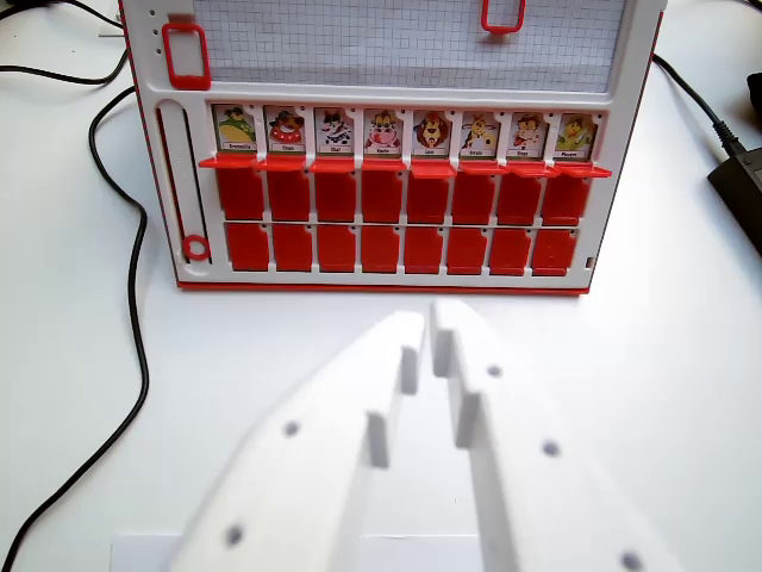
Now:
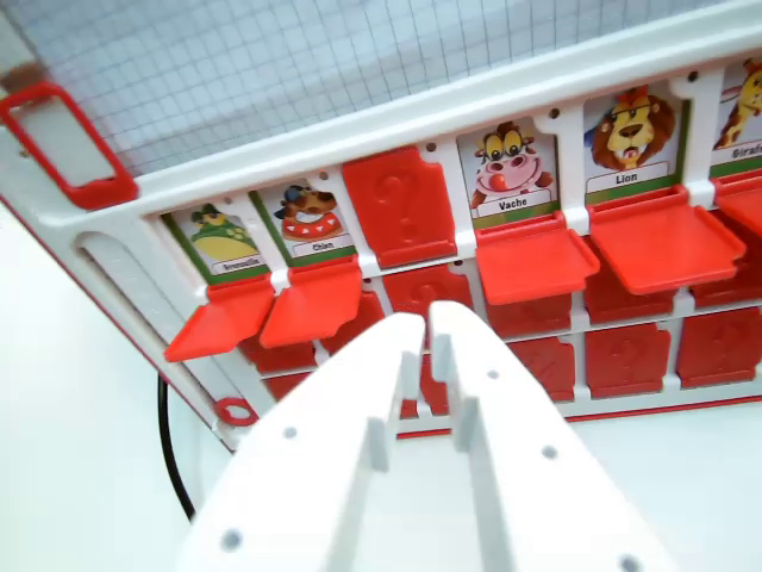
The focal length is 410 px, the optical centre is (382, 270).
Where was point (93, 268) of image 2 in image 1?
[158, 122]
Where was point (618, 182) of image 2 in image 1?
[424, 153]
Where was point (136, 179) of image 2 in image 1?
[211, 81]
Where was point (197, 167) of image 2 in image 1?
[244, 86]
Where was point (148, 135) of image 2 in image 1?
[227, 64]
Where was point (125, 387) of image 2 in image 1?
[97, 238]
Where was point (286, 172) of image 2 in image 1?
[286, 100]
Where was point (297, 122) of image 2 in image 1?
[298, 81]
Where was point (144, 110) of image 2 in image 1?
[232, 53]
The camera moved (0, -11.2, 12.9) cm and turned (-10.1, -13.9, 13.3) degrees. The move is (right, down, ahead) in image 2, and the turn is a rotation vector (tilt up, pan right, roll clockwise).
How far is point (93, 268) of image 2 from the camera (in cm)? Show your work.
Same point in image 1: (158, 122)
Lens distortion: small
Corrected for the turn = (158, 122) rotated by (10.1, 13.9, -13.3) degrees = (229, 100)
Disparity in y = 100 - 268 = -168 px
Pixels from centre = 100 - 270 = -170 px
Depth = (focal length * move down - pixels from centre * move ahead) / disparity = (410 * (-11.2) - (-170) * 12.9) / (-168) = (-4592 - (-2193)) / (-168) = -2399 / (-168) = 14.3 cm
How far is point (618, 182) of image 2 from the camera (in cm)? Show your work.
Same point in image 1: (424, 153)
Lens distortion: small
Corrected for the turn = (424, 153) rotated by (10.1, 13.9, -13.3) degrees = (494, 42)
Disparity in y = 42 - 182 = -140 px
Pixels from centre = 42 - 270 = -228 px
Depth = (focal length * move down - pixels from centre * move ahead) / disparity = (410 * (-11.2) - (-228) * 12.9) / (-140) = (-4592 - (-2941.2)) / (-140) = -1650.8 / (-140) = 11.8 cm
